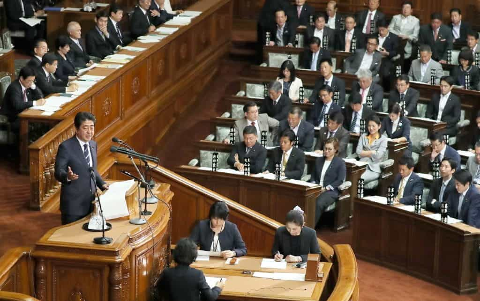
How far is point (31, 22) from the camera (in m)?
21.391
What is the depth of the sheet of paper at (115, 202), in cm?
1006.2
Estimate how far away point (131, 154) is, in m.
9.836
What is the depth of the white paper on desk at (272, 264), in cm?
1174.2
